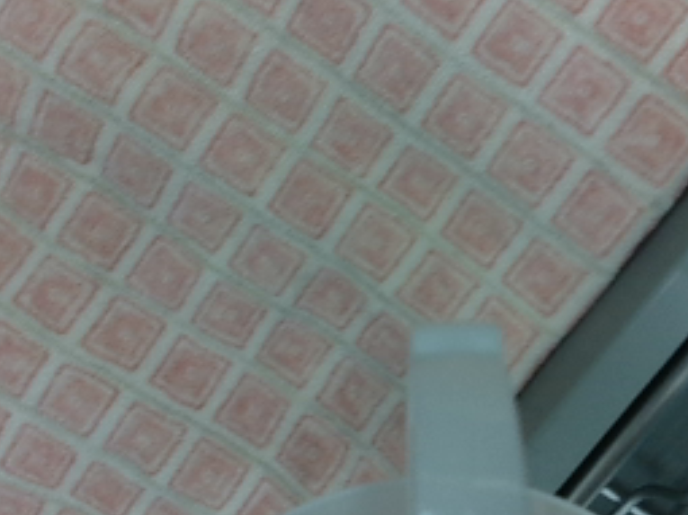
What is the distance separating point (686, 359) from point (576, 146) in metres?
0.062

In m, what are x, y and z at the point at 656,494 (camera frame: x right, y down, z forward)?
(0.109, 0.083, 0.284)

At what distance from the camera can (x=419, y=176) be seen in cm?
22.7

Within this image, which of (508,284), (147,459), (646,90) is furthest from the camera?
(147,459)

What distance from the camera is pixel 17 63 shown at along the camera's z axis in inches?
9.05

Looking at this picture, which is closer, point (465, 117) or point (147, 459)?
point (465, 117)

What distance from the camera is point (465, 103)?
21.8cm

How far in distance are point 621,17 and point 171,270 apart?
14.2 cm

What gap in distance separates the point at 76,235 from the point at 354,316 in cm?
8.3

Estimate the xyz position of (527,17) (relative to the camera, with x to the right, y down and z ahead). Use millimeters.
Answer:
(47, -62, 211)

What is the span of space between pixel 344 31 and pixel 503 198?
2.43 inches

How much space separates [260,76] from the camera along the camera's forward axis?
22.3 cm

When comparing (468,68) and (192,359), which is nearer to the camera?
(468,68)

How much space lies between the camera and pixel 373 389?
0.246 m

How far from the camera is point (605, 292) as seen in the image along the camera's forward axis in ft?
0.732

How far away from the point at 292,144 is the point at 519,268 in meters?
0.072

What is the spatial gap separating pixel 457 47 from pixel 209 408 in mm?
128

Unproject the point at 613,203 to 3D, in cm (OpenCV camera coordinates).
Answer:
(7.1, -1.4, 21.5)

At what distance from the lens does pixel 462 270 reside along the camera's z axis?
231mm

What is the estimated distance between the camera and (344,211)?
0.755 ft

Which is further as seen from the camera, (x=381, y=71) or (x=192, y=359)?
(x=192, y=359)

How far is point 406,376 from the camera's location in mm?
244

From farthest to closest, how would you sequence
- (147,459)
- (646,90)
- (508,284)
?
(147,459) → (508,284) → (646,90)
